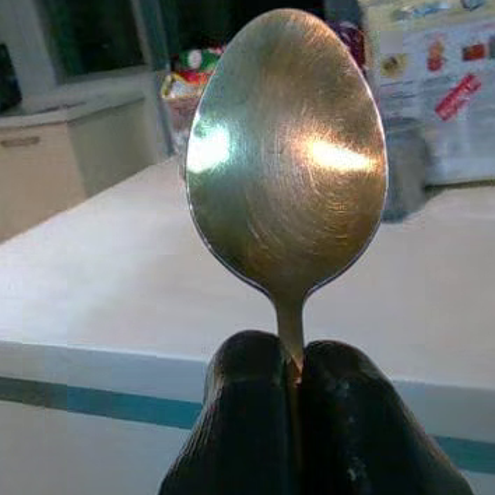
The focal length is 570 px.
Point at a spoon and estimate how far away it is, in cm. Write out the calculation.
Location: (284, 167)
Endpoints: (190, 138), (372, 233)
Size in pixels = sqrt((372 - 190)^2 + (233 - 138)^2) = 205 px
Real size ≈ 4.2 cm
Depth = focal length * real size / size in pixels = 570 * 4.2 / 205 = 11.7 cm
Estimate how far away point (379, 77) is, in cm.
54.2
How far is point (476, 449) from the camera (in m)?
0.301
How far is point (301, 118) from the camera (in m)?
0.116
